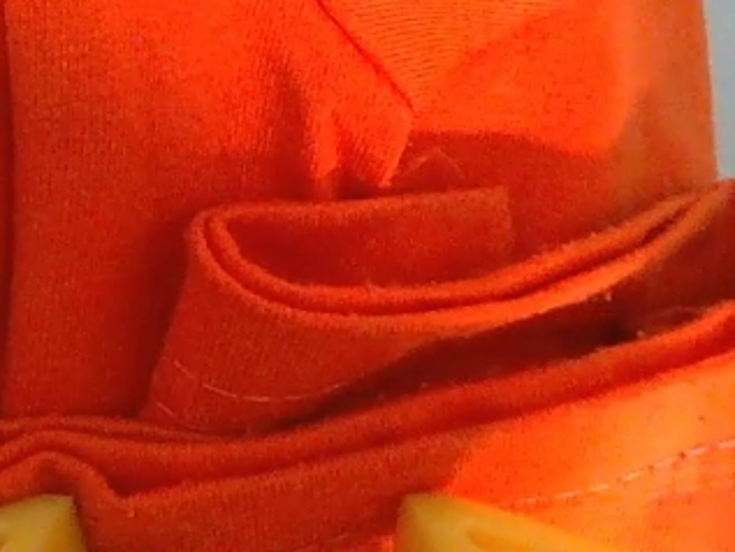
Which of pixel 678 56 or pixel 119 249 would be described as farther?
pixel 678 56

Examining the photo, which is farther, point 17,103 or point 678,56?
point 678,56

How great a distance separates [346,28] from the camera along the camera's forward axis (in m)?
0.083

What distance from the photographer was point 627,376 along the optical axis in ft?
0.333

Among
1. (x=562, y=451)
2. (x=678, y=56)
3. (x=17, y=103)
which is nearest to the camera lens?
(x=17, y=103)

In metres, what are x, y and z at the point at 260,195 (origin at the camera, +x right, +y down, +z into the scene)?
(-0.010, -0.007, 0.084)

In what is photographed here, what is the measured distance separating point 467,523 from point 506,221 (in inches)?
1.32

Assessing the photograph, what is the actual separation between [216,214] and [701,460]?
63mm

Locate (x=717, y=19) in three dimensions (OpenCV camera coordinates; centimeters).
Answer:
(5.8, -4.3, 16.1)

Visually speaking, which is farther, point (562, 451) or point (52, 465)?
point (562, 451)

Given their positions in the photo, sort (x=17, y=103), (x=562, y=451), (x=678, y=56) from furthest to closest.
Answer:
(x=678, y=56) → (x=562, y=451) → (x=17, y=103)

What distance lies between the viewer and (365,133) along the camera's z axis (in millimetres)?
87

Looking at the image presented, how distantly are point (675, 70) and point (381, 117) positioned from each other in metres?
0.059

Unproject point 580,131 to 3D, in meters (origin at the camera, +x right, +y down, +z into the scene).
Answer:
(0.025, -0.017, 0.111)

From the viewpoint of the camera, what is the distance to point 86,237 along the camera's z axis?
78mm

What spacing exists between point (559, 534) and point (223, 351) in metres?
0.034

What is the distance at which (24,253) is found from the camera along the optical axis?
77mm

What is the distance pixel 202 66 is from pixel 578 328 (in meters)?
0.057

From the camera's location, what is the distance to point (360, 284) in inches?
3.65

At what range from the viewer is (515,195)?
106mm

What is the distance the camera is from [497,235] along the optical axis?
0.338 feet

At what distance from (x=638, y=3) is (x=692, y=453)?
5.5 centimetres

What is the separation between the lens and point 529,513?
100 millimetres
